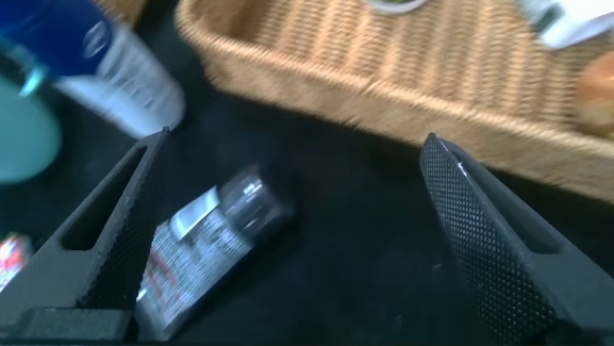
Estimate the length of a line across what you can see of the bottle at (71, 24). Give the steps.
Physical size ≈ 3.9 cm
Edges: (41, 62), (91, 1)
Apparent size = √((91 − 41)² + (62 − 1)²) = 79 px
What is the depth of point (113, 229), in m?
0.08
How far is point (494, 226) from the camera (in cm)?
8.5
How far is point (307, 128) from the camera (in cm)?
25.9
